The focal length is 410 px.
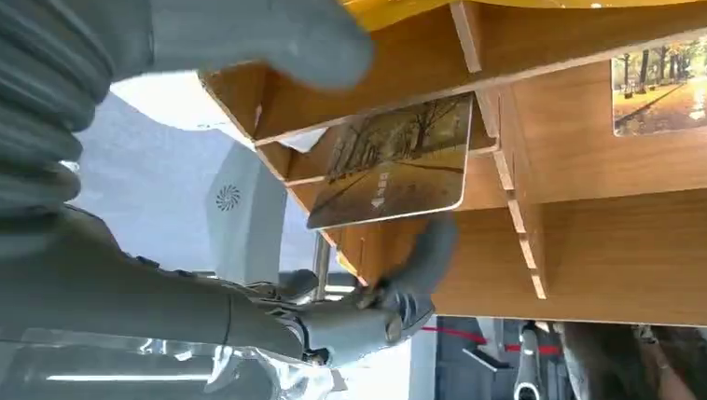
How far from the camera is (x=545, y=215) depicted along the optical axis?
0.213 m

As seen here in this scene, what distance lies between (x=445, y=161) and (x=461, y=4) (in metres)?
0.043

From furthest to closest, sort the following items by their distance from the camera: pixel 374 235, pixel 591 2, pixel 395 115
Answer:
pixel 374 235
pixel 395 115
pixel 591 2

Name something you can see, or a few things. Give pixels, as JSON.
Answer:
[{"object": "box", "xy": [606, 251]}]

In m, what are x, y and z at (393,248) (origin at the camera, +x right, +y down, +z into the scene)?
(0.025, 0.030, 0.252)

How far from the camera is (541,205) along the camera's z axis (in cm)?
21.5

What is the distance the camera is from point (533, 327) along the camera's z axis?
192.2cm

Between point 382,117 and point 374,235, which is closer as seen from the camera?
point 382,117

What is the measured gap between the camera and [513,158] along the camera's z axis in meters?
0.156

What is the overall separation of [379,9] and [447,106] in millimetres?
37

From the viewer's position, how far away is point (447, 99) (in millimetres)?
137

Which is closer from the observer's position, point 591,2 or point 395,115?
point 591,2

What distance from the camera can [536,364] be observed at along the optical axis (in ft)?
5.770

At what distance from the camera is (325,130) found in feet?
0.570

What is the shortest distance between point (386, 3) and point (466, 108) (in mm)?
40

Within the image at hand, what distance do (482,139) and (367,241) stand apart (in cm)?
12.1

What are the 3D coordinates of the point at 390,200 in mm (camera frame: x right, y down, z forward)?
(11, 0, 121)

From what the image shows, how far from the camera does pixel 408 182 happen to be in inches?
4.81
